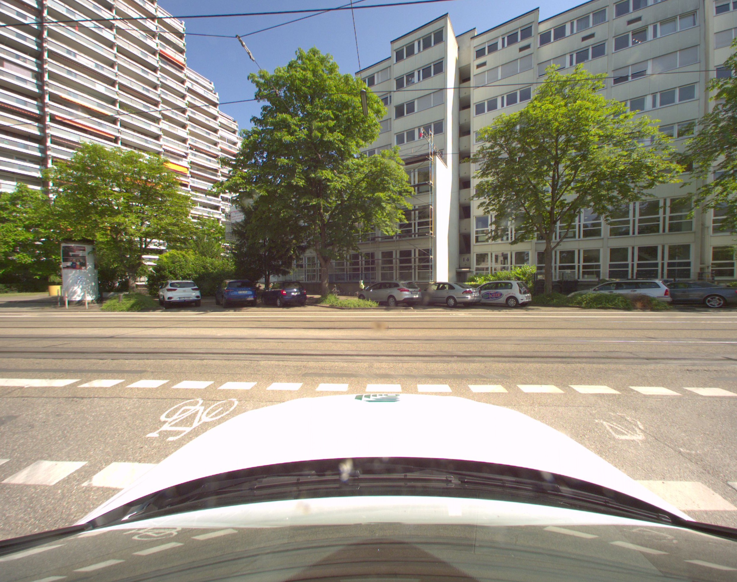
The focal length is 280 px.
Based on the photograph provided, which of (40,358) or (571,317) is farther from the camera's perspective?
(571,317)

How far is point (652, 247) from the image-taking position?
2593cm

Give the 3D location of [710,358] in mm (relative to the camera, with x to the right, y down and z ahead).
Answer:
(6149, 1253, 5037)

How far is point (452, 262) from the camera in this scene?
27333 millimetres

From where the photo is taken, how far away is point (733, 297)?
13.6m

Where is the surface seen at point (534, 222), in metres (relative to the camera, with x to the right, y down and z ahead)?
(9.64, -3.97, 16.52)

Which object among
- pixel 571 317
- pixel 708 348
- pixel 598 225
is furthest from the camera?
pixel 598 225

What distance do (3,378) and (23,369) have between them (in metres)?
0.54

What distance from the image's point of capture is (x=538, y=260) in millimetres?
26897

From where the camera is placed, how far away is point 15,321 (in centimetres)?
1109

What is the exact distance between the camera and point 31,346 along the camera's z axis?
657cm

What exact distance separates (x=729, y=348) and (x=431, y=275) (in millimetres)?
18180

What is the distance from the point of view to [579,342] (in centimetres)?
642

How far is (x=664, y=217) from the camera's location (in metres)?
22.4

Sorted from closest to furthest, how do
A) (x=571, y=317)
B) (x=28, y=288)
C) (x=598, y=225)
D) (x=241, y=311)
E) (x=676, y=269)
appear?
(x=571, y=317), (x=241, y=311), (x=676, y=269), (x=598, y=225), (x=28, y=288)

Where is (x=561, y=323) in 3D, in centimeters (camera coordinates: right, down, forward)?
(621, 112, 911)

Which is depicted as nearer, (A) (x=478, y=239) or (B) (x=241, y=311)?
(B) (x=241, y=311)

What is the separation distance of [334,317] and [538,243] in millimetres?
23836

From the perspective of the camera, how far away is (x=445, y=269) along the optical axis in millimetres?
25299

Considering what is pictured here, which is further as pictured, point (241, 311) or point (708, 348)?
point (241, 311)

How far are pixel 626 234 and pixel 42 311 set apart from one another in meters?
42.9

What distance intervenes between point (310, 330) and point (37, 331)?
27.8ft

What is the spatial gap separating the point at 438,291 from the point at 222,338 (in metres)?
11.5
